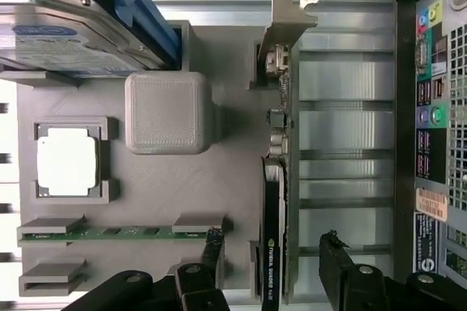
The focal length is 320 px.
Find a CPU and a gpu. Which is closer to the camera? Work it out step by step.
CPU: pixel (67, 159), depth: about 23.1 cm
Gpu: pixel (274, 221), depth: about 17.8 cm
Comparison: 17.8 < 23.1
Answer: gpu
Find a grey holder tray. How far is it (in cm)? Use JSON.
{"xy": [231, 189], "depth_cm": 25.3}
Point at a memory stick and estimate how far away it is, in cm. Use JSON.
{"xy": [122, 231], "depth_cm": 23.8}
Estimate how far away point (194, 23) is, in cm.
25.3
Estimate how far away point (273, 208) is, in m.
0.18
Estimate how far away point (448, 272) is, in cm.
23.6
